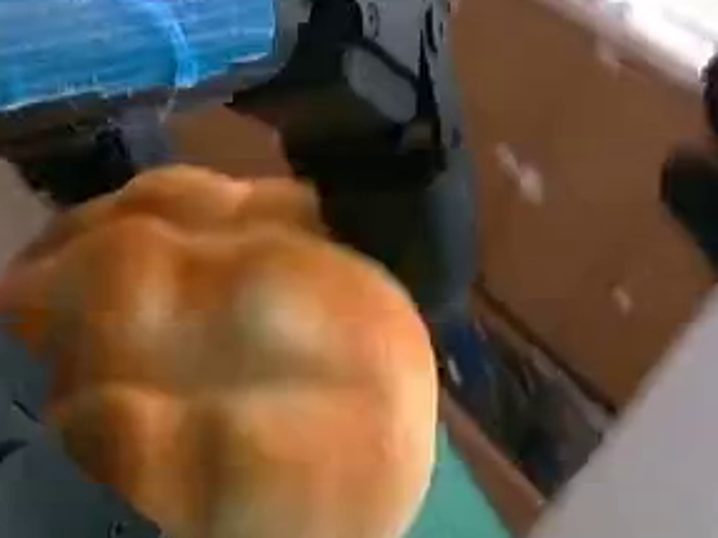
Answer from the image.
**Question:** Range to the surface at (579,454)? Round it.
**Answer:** The camera is 176 cm from the surface at (579,454).

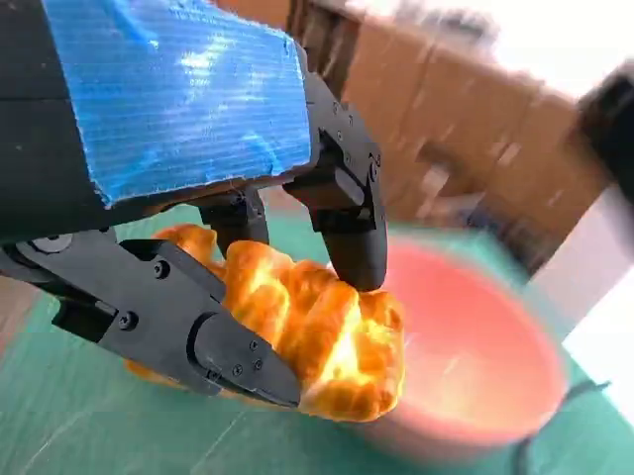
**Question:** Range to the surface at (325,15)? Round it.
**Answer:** The camera is 262 cm from the surface at (325,15).

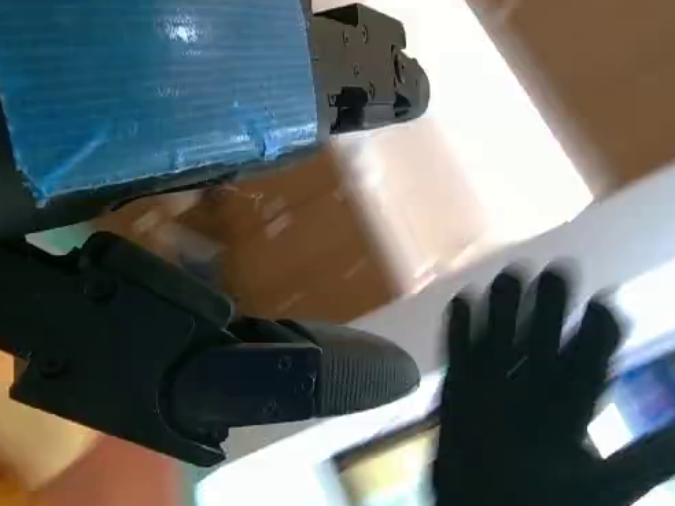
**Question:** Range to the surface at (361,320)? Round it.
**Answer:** The camera is 102 cm from the surface at (361,320).

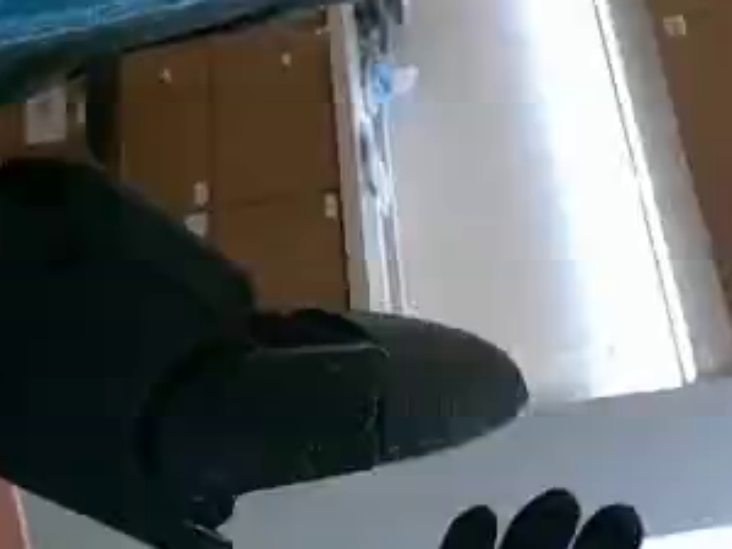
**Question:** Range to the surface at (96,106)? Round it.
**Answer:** The camera is 207 cm from the surface at (96,106).

